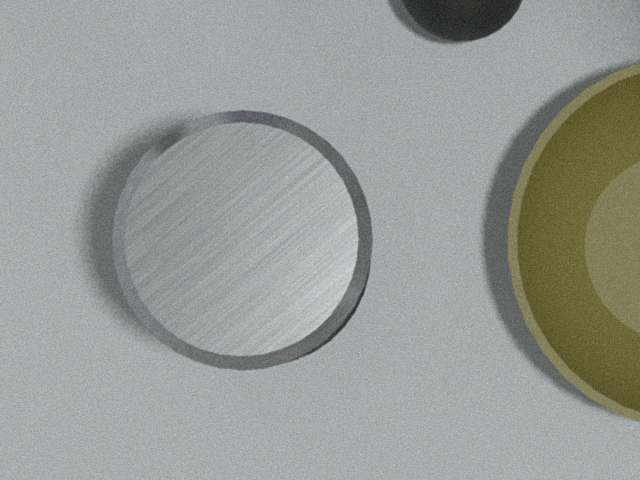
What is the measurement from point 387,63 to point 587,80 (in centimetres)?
6.8

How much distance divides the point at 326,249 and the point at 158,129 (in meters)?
0.13

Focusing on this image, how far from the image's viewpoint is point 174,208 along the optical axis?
552 mm

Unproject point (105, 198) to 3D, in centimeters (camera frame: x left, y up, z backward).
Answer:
(7.3, 1.4, -66.3)

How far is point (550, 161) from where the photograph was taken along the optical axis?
634 millimetres

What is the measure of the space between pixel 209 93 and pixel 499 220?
4.23 inches

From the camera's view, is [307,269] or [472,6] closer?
[307,269]

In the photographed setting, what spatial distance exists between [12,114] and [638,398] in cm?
23.0

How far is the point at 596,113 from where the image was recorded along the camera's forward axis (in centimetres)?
63.5

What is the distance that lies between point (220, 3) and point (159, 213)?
0.445 ft

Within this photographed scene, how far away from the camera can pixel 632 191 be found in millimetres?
655

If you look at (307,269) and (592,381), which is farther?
(592,381)

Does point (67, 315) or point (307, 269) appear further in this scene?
point (67, 315)

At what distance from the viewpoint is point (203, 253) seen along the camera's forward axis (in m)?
0.55

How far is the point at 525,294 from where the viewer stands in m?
0.62

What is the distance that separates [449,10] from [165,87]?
10.4cm

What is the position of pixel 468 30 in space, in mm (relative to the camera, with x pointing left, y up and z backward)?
(-48, 68, -633)

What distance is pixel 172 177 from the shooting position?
1.812 feet

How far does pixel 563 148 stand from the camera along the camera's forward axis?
0.64m

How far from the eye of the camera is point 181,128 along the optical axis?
556 mm

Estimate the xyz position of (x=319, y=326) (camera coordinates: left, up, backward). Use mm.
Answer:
(0, -24, -550)
